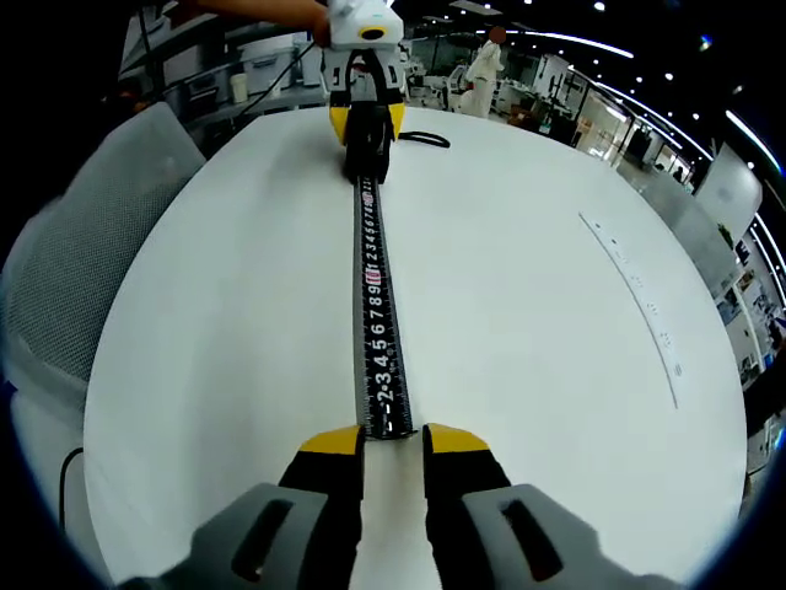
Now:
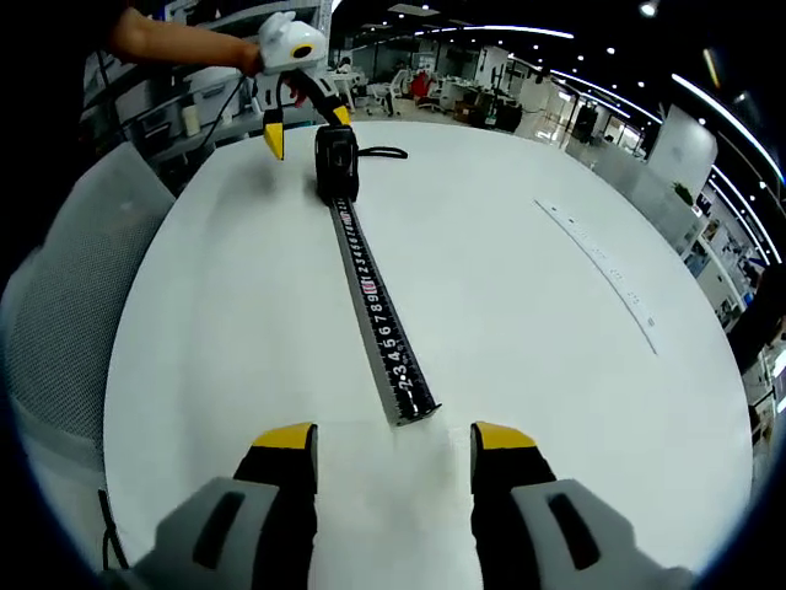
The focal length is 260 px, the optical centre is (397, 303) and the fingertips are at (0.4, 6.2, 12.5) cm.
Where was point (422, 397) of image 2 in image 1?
[400, 416]
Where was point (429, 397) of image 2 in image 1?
[407, 417]
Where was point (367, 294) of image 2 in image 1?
[369, 284]
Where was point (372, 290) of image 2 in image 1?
[376, 281]
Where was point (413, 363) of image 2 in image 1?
[400, 373]
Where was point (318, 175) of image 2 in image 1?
[347, 150]
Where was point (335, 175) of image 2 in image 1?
[364, 151]
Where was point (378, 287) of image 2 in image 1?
[384, 278]
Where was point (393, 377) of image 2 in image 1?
[373, 386]
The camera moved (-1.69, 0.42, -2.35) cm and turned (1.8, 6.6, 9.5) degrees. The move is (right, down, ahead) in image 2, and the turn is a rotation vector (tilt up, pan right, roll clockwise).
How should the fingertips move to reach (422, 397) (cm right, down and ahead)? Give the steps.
Match in image 1: (400, 416)
Lens distortion: small
Corrected for the turn = (400, 416) rotated by (-1.8, -6.6, -9.5) degrees = (390, 426)
Parallax in x = 390 - 422 = -32 px
Pixels from centre = 390 - 397 = -7 px
Depth = (focal length · move right - pixels from centre · move ahead) / parallax = (260 · (-1.69) - (-7) · (-2.35)) / (-32) = (-439.4 - 16.45) / (-32) = -455.85 / (-32) = 14.2 cm
Right of the camera ≈ 1.4 cm
Down from the camera ≈ 5.4 cm
Offset = (right, down, depth) - fingertips = (1.4, 5.4, 14.2) - (0.4, 6.2, 12.5) = (1.0, -0.8, 1.7) cm
Between the fingers? no
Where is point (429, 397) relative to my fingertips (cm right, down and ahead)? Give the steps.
Match in image 1: (407, 417)
Lens distortion: small
Corrected for the turn = (407, 417) rotated by (-1.8, -6.6, -9.5) degrees = (397, 426)
Parallax in x = 397 - 429 = -32 px
Pixels from centre = 397 - 397 = 0 px
Depth = (focal length · move right - pixels from centre · move ahead) / parallax = (260 · (-1.69) - 0 · (-2.35)) / (-32) = (-439.4 - 0) / (-32) = -439.4 / (-32) = 13.7 cm
Right of the camera ≈ 1.7 cm
Down from the camera ≈ 5.2 cm
Offset = (right, down, depth) - fingertips = (1.7, 5.2, 13.7) - (0.4, 6.2, 12.5) = (1.3, -1.0, 1.2) cm
Between the fingers? maybe
